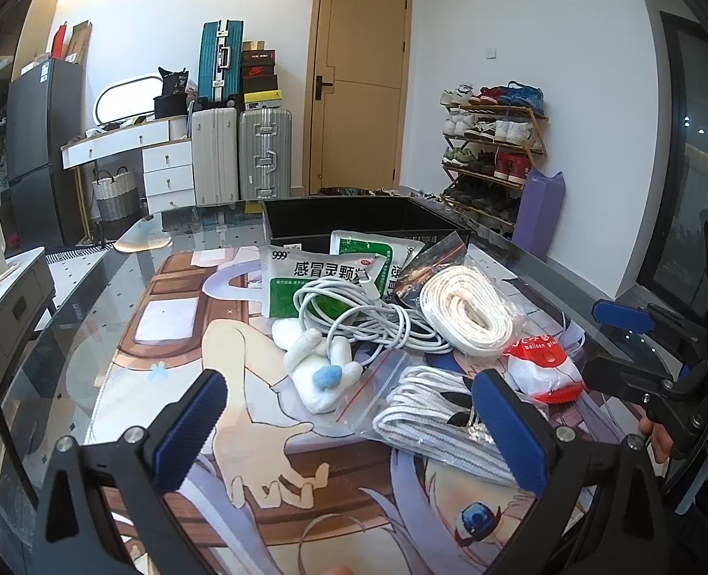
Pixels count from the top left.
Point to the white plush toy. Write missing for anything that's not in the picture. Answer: 322,370
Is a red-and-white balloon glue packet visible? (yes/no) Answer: Yes
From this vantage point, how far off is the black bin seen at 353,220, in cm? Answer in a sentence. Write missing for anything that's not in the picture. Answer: The black bin seen at 353,220 sits 33.1 centimetres from the camera.
